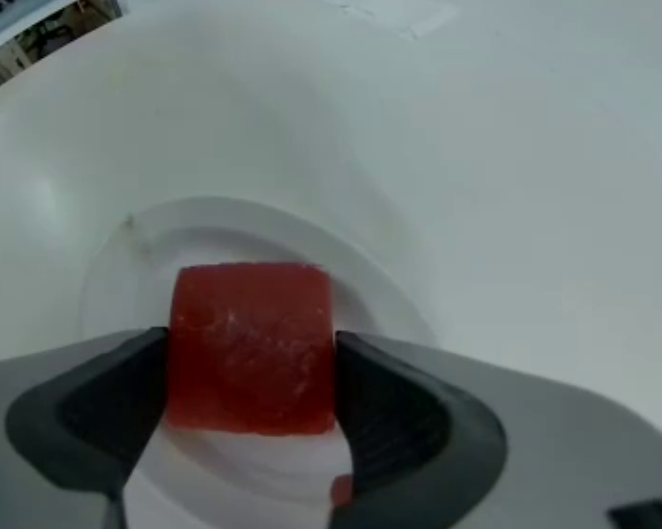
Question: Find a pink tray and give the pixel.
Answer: This photo doesn't show any pink tray.

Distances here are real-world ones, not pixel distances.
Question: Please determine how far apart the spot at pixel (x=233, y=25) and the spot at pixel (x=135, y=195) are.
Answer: about 8.3 in

